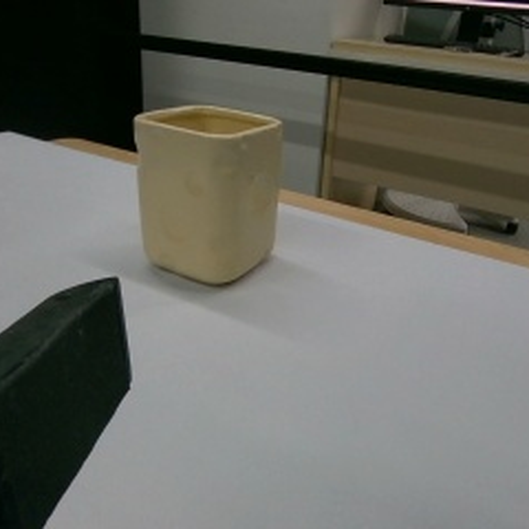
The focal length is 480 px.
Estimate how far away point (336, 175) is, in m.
1.628
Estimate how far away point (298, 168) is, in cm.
162.8
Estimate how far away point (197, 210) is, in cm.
30.9
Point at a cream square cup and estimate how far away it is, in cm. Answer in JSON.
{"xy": [208, 148], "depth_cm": 28.9}
